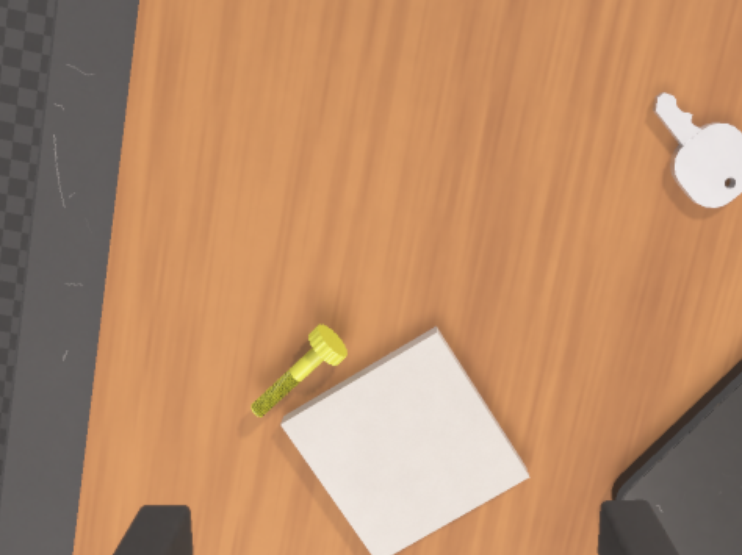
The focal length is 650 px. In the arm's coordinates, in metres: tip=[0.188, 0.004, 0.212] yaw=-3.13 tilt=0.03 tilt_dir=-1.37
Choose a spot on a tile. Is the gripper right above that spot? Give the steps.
Tile: at (406, 446)
Where the gripper would land: (399, 312)
Gap right in the image ≈ 0.002 m
Gap up in the image ≈ -0.048 m
Image right, in the arm's axes = (cos(yaw), sin(yaw)) = (cos(-3.13), sin(-3.13)) = (-1.000, -0.012)
Image up, in the arm's axes = (-sin(yaw), cos(yaw)) = (0.012, -1.000)
Move = gap right × image right + gap up × image up = 0.002 × (-1.000, -0.012) + (-0.048) × (0.012, -1.000) = (-0.003, 0.048) m
New position = tip + move = (0.188, 0.004) + (-0.003, 0.048) = (0.185, 0.052) m
Distance to move = √((-0.003)² + 0.048²) = 0.048 m
Lined up (within 0.02 m)? 0.048 ≥ 0.02, so no
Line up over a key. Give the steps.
Key: at (706, 155)
Where the gripper would land: (399, 312)
Gap right in the image ≈ 0.104 m
Gap up in the image ≈ 0.056 m
Image right, in the arm's axes = (cos(yaw), sin(yaw)) = (cos(-3.13), sin(-3.13)) = (-1.000, -0.012)
Image up, in the arm's axes = (-sin(yaw), cos(yaw)) = (0.012, -1.000)
Move = gap right × image right + gap up × image up = 0.104 × (-1.000, -0.012) + 0.056 × (0.012, -1.000) = (-0.103, -0.057) m
New position = tip + move = (0.188, 0.004) + (-0.103, -0.057) = (0.085, -0.053) m
Distance to move = √((-0.103)² + (-0.057)²) = 0.118 m
Lined up already (within 0.02 m)? 0.118 ≥ 0.02, so no
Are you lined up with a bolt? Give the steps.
Bolt: at (302, 368)
Where the gripper would land: (399, 312)
Gap right in the image ≈ -0.033 m
Gap up in the image ≈ -0.017 m
Image right, in the arm's axes = (cos(yaw), sin(yaw)) = (cos(-3.13), sin(-3.13)) = (-1.000, -0.012)
Image up, in the arm's axes = (-sin(yaw), cos(yaw)) = (0.012, -1.000)
Move = gap right × image right + gap up × image up = -0.033 × (-1.000, -0.012) + (-0.017) × (0.012, -1.000) = (0.033, 0.017) m
New position = tip + move = (0.188, 0.004) + (0.033, 0.017) = (0.221, 0.021) m
Distance to move = √(0.033² + 0.017²) = 0.037 m
Lined up (within 0.02 m)? 0.037 ≥ 0.02, so no
